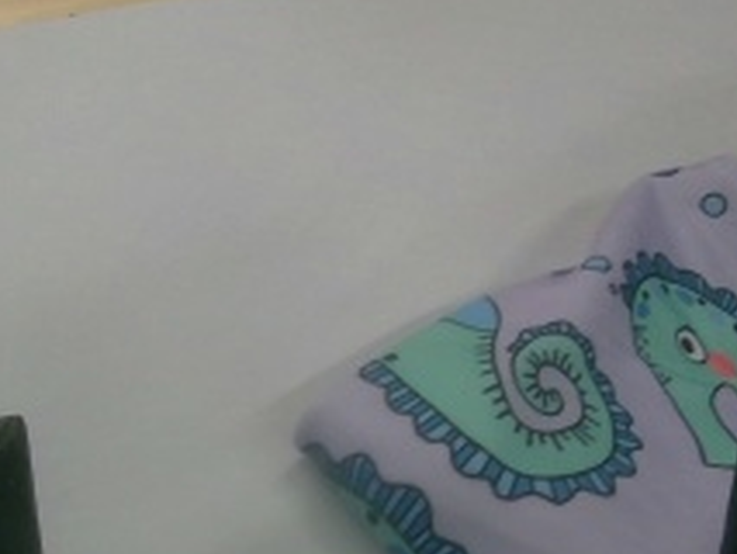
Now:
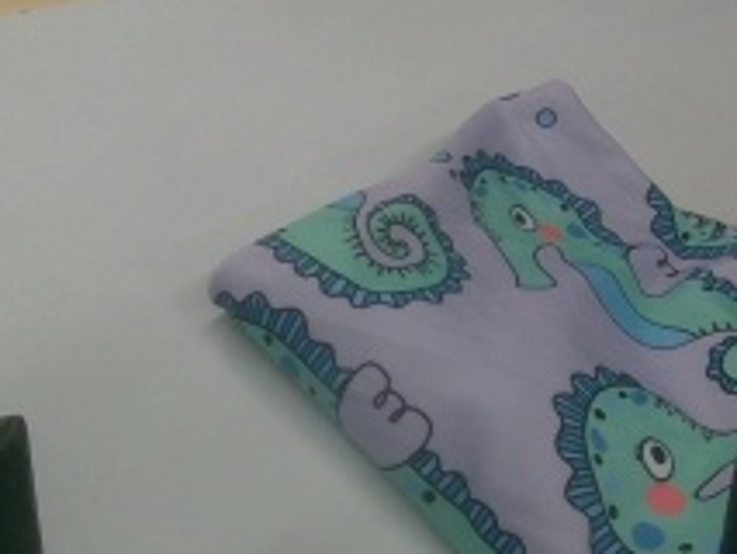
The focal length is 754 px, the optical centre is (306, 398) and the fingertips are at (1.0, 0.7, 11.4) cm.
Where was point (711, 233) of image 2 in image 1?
out of view
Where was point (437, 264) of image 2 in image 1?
[599, 425]
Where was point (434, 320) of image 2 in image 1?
[608, 526]
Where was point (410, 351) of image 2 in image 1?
out of view
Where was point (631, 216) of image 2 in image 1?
out of view
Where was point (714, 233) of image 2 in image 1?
out of view
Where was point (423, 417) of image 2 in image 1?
out of view
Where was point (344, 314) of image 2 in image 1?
[485, 507]
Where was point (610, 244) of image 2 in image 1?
out of view
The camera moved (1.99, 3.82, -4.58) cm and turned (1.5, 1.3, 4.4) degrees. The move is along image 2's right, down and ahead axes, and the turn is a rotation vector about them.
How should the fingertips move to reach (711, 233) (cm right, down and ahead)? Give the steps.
Match in image 1: out of view, so can't triangulate
Depth by eye ≈ 23.2 cm
Right of the camera = (x - centre x) × depth / focal length = (711 - 306) × 23.2 / 754 = 12.5 cm
Down from the camera = (y - centre y) × depth / focal length = (233 - 398) × 23.2 / 754 = -5.1 cm
From the fingertips = (right, down, depth) - fingertips = (12.5, -5.1, 23.2) - (1.0, 0.7, 11.4) = (11.5, -5.8, 11.8) cm
Would closing now pinch that exact spot? no
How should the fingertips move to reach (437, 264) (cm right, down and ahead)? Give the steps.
Match in image 1: (599, 425)
Lens distortion: small
Without the rotation = (599, 425) rotated by (-1.5, -1.3, -4.4) degrees = (582, 423)
Shift in y = 423 - 264 = 159 px
Pixels from centre = 423 - 398 = 25 px
Depth = (focal length × move down - pixels from centre × move ahead) / shift = (754 × 3.82 - 25 × (-4.58)) / 159 = (2880.28 - (-114.5)) / 159 = 2994.78 / 159 = 18.8 cm
Right of the camera = (x - centre x) × depth / focal length = (437 - 306) × 18.8 / 754 = 3.3 cm
Down from the camera = (y - centre y) × depth / focal length = (264 - 398) × 18.8 / 754 = -3.3 cm
From the fingertips = (right, down, depth) - fingertips = (3.3, -3.3, 18.8) - (1.0, 0.7, 11.4) = (2.3, -4.0, 7.4) cm
Would closing now pinch that exact spot? no
